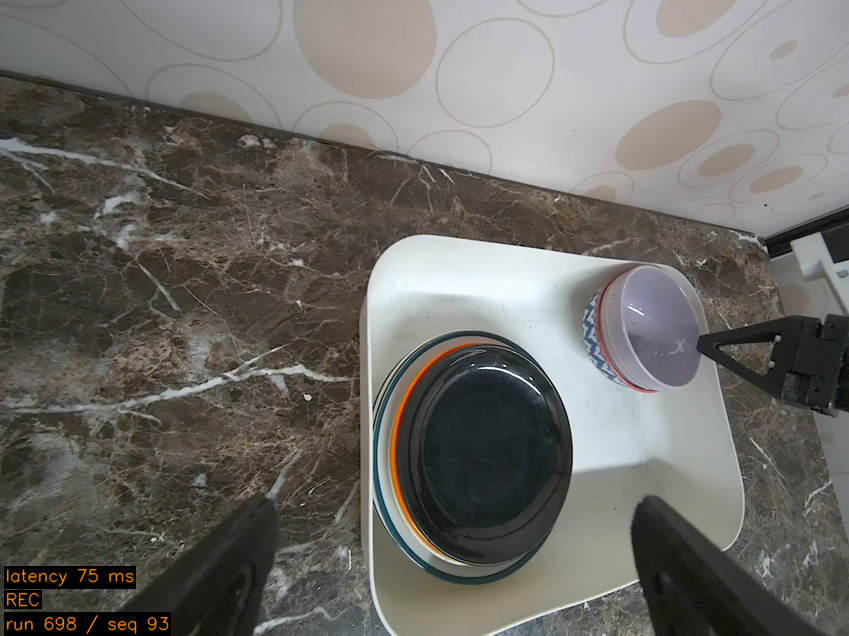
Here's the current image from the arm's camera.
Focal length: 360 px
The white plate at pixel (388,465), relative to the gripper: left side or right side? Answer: Left.
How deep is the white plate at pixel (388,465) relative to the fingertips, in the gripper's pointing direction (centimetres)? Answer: 12.2 cm.
